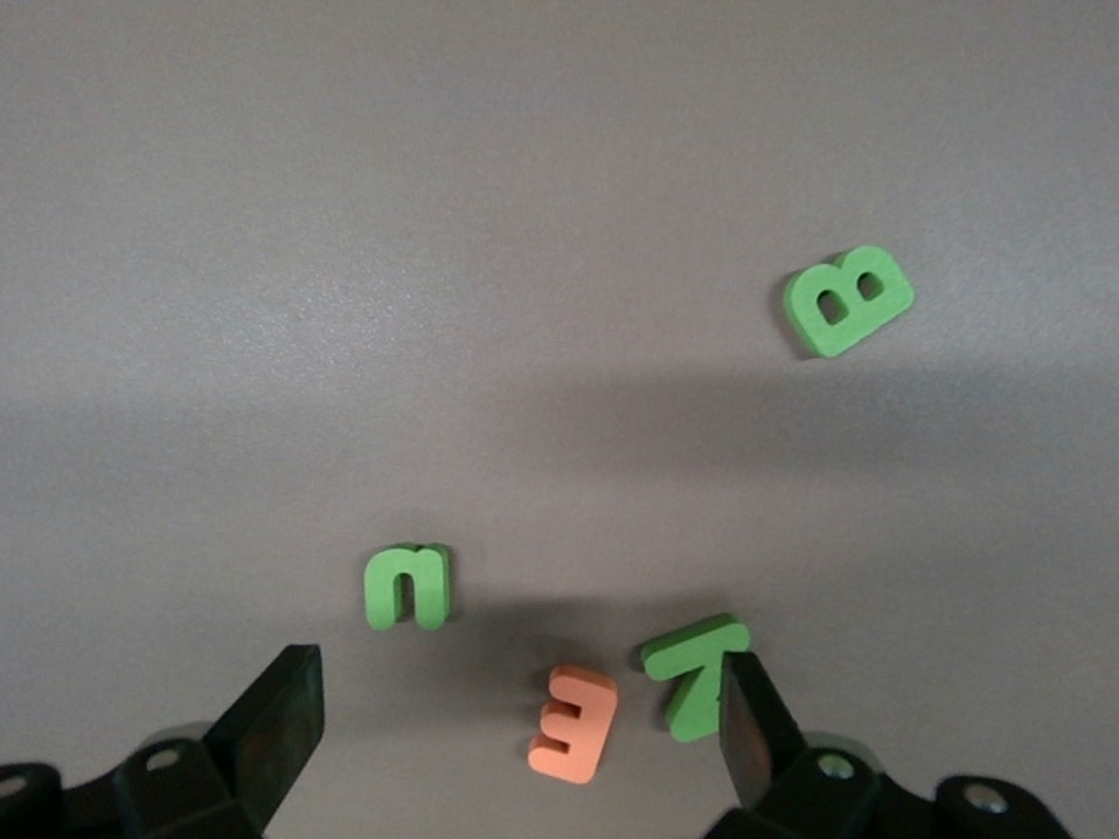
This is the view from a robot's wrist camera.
In this image, the depth of the orange letter at (x=577, y=717) is roughly 20 centimeters.
Side to side, the width of the orange letter at (x=577, y=717) is about 2 centimeters.
Measured along its longest side, the small green letter at (x=845, y=301) is about 3 centimeters.
The orange letter at (x=577, y=717) and the small green letter at (x=845, y=301) are 14 centimeters apart.
The longest side of the orange letter at (x=577, y=717) is approximately 3 centimeters.
